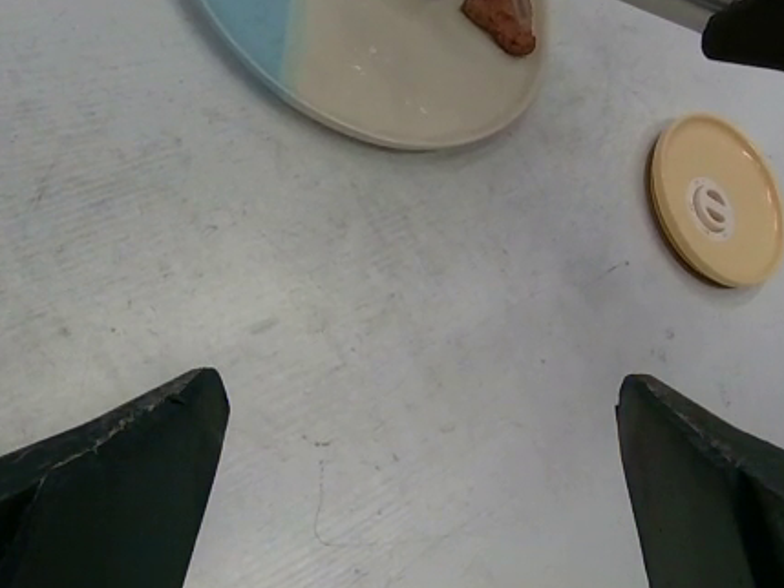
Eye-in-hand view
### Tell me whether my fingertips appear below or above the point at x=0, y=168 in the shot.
The fingertips appear below the point at x=0, y=168 in the shot.

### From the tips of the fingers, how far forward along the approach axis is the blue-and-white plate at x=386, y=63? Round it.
The blue-and-white plate is 23 cm ahead.

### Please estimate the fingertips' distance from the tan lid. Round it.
36 cm from the fingertips.

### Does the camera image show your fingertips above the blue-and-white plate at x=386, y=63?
No.

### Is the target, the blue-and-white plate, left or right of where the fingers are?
left

